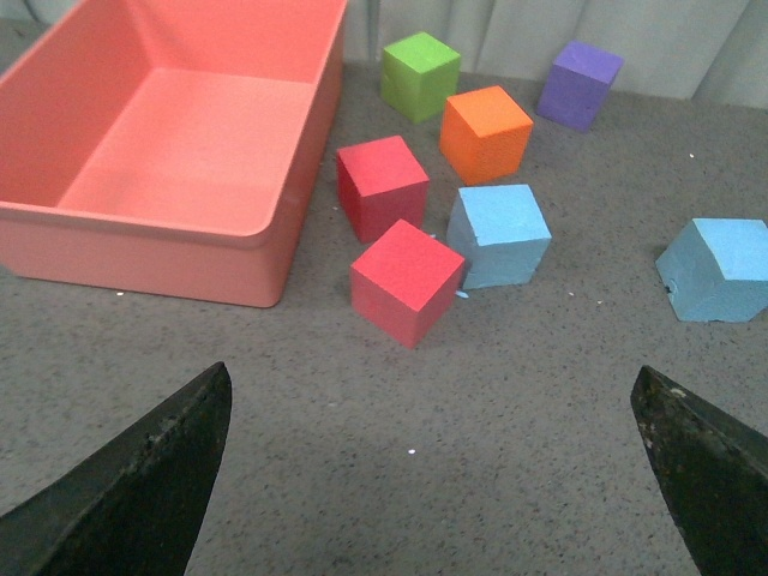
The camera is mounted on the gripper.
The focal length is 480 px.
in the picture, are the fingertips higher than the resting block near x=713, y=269 no
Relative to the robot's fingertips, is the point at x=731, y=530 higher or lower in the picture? lower
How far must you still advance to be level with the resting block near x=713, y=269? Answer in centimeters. about 24 cm
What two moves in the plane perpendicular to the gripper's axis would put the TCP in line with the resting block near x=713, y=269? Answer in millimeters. right 240 mm; down 92 mm
